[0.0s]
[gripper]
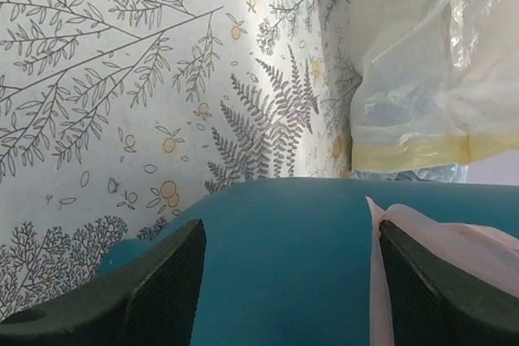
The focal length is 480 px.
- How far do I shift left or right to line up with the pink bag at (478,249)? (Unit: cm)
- Right by 5.3 centimetres
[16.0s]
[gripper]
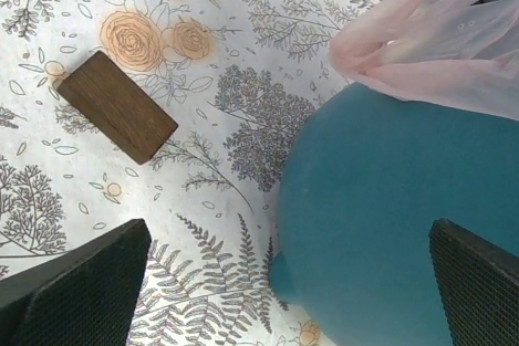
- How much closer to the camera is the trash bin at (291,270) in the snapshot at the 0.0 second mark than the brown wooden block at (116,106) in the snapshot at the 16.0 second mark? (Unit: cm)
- 9.8 centimetres
